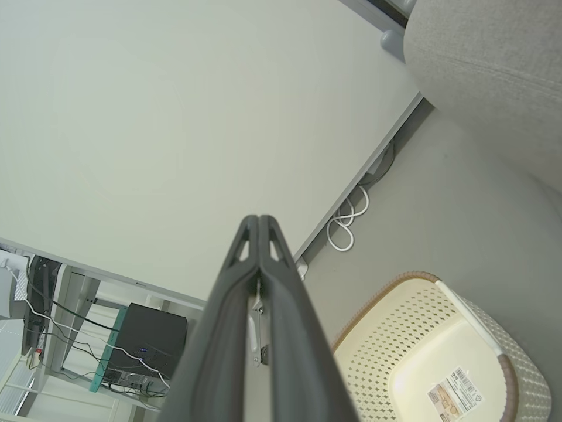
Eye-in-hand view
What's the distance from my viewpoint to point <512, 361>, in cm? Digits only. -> 31.1
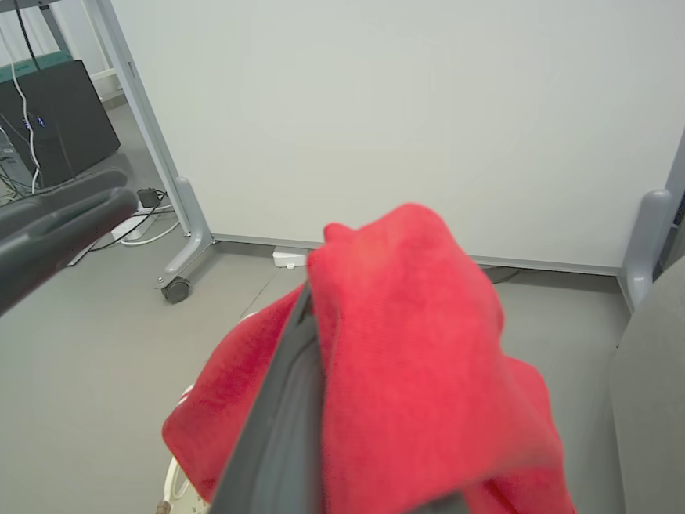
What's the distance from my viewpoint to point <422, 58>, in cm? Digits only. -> 59.0
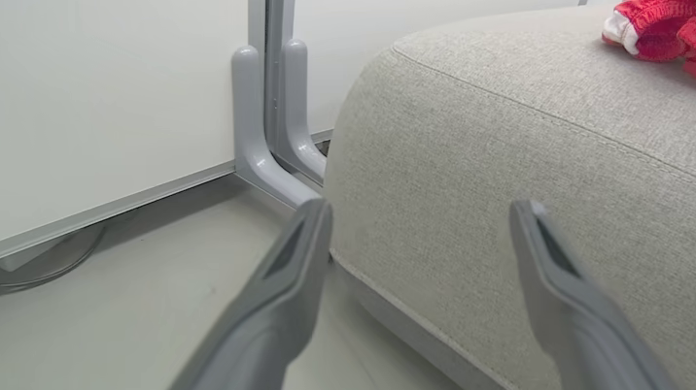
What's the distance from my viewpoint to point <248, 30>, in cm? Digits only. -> 63.6
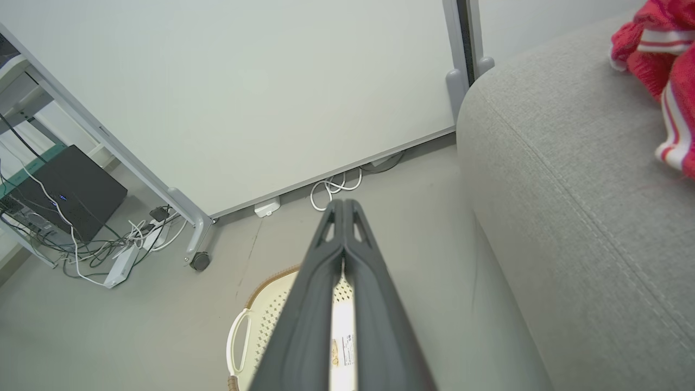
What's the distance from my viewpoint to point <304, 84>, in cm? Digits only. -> 69.2
